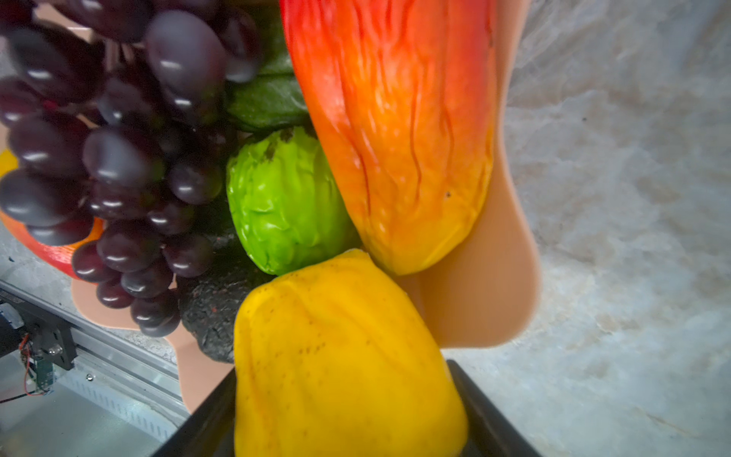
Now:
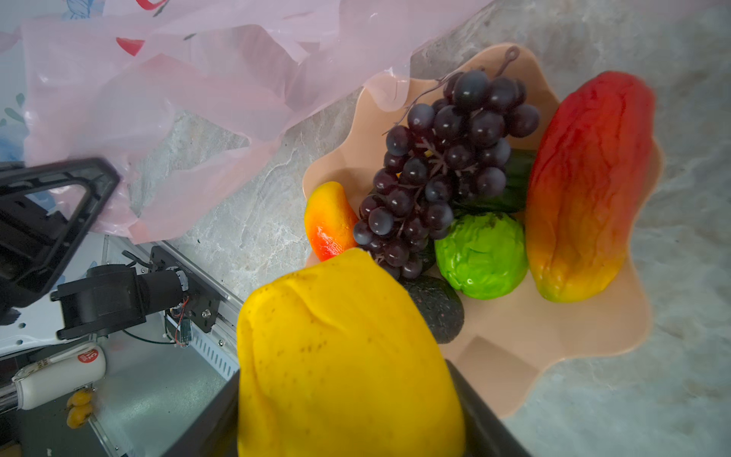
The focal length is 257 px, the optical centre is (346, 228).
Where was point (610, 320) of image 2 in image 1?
[480, 285]
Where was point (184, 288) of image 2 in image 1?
[16, 325]
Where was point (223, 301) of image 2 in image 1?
[74, 327]
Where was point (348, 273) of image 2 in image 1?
moved
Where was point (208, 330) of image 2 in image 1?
[70, 366]
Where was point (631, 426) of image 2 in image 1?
[539, 380]
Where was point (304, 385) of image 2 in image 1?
moved
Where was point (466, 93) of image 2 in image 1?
out of view
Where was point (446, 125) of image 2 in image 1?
out of view
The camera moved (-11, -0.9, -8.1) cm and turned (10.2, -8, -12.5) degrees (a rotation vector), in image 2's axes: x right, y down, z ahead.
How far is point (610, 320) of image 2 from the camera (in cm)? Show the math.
Match in image 1: (480, 285)
Lens distortion: small
With the camera's turn undone = (480, 285) rotated by (-10.2, 8, 12.5) degrees = (517, 380)
Disparity in x = 517 − 610 = -93 px
Pixels from centre = 517 − 346 = 171 px
Depth = (focal length × move right − pixels from centre × move ahead) ÷ disparity = (257 × (-11) − 171 × (-8.1)) ÷ (-93) = (-2827 − (-1385.1)) ÷ (-93) = -1441.9 ÷ (-93) = 15.5 cm
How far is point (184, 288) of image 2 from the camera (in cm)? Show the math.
Match in image 1: (16, 325)
Lens distortion: small
With the camera's turn undone = (16, 325) rotated by (-10.2, 8, 12.5) degrees = (67, 296)
Disparity in x = 67 − 184 = -117 px
Pixels from centre = 67 − 346 = -279 px
Depth = (focal length × move right − pixels from centre × move ahead) ÷ disparity = (257 × (-11) − (-279) × (-8.1)) ÷ (-117) = (-2827 − 2259.9) ÷ (-117) = -5086.9 ÷ (-117) = 43.5 cm
